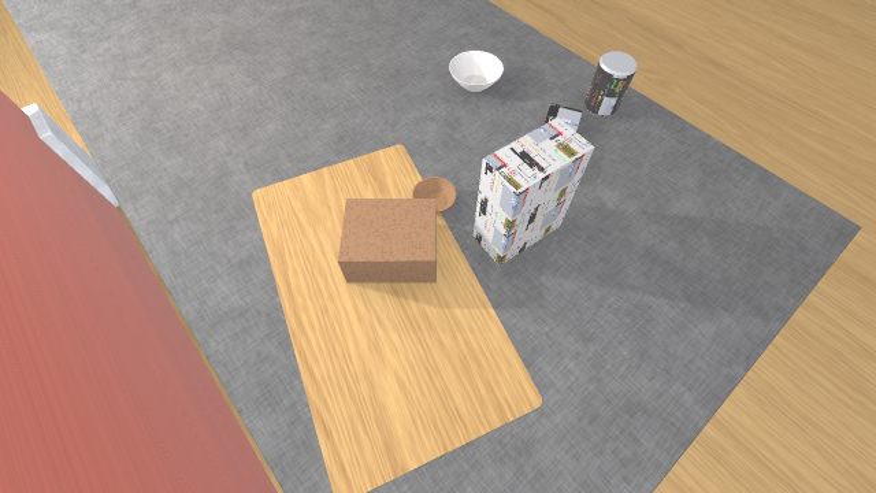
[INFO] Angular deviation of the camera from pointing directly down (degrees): 31
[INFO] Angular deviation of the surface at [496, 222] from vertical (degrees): 0
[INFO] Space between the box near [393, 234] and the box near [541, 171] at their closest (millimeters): 65
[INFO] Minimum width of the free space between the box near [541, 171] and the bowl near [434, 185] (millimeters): 61
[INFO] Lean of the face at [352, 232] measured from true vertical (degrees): 90
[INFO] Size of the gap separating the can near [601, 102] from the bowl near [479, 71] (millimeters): 187
